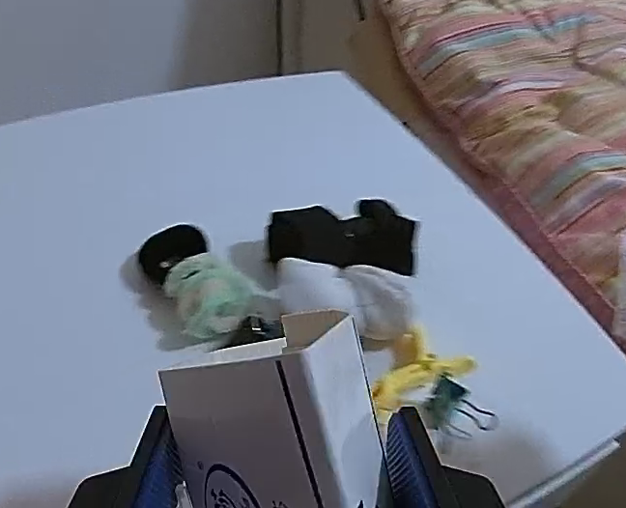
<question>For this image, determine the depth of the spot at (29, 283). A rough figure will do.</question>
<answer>About 30 centimeters.</answer>
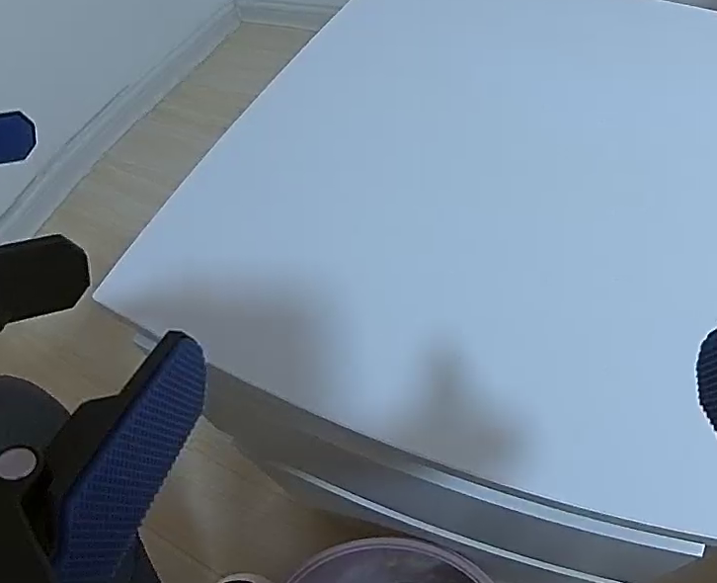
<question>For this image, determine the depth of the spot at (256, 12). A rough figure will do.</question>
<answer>About 138 centimeters.</answer>
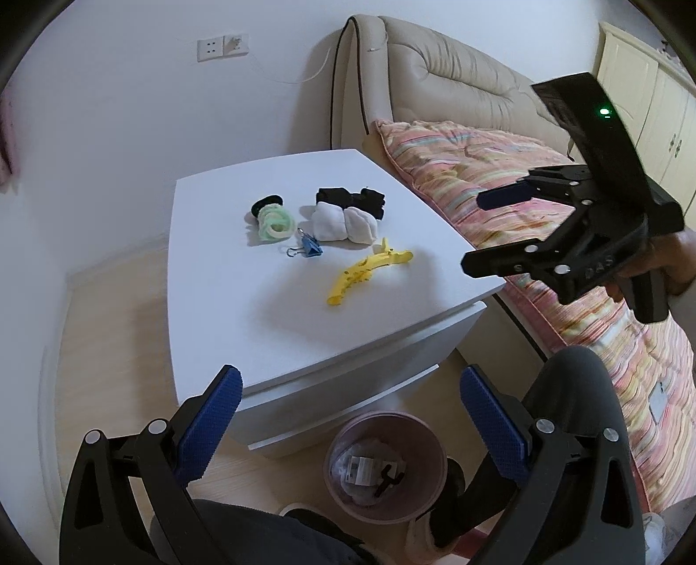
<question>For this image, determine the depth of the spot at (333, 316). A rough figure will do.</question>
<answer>About 22 centimeters.</answer>
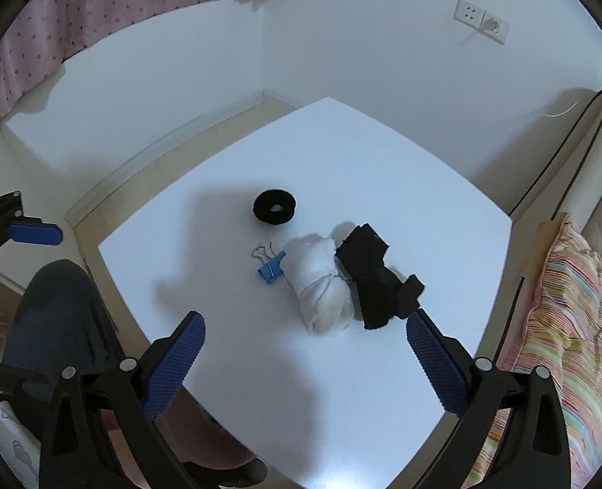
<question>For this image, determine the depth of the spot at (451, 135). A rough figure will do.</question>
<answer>About 68 centimeters.</answer>
